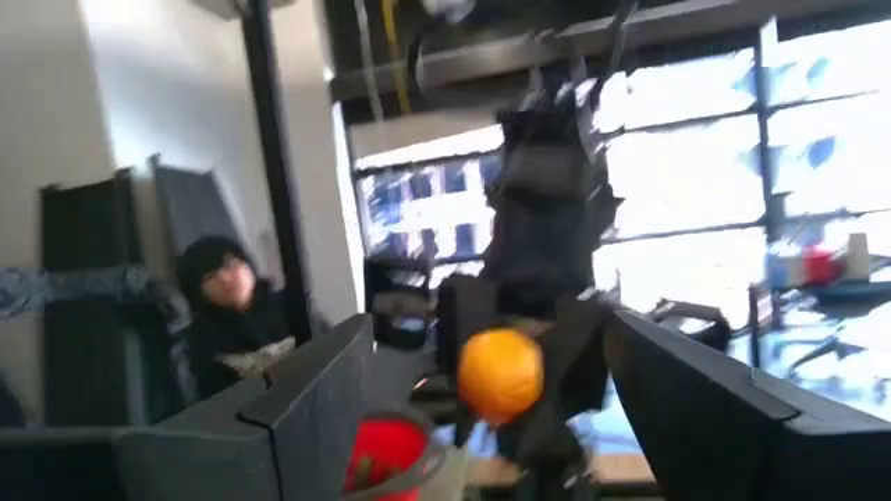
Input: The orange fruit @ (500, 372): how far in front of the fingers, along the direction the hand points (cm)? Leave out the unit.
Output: 3.3
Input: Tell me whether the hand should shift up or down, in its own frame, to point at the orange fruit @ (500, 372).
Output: down
